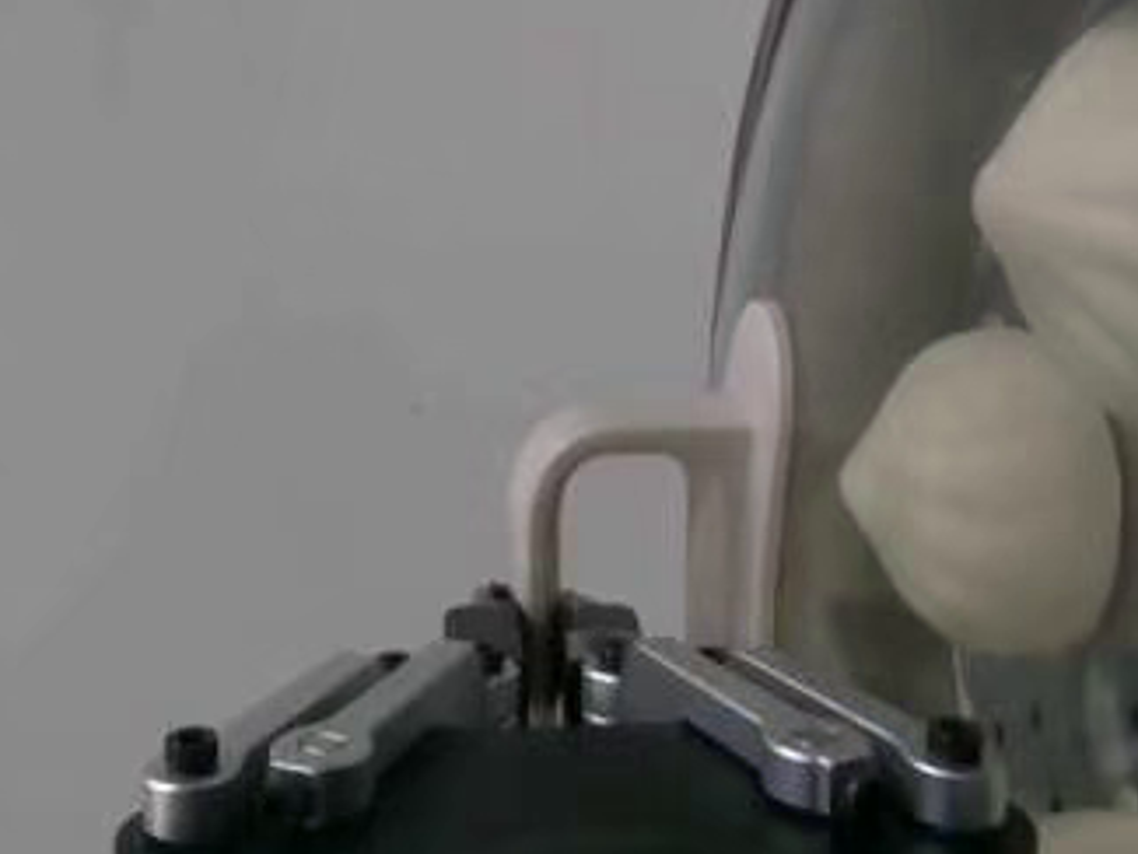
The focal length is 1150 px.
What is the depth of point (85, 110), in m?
0.53
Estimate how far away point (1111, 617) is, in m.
0.25
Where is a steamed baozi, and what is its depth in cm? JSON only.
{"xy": [982, 467], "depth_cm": 25.6}
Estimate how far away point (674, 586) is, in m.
0.57
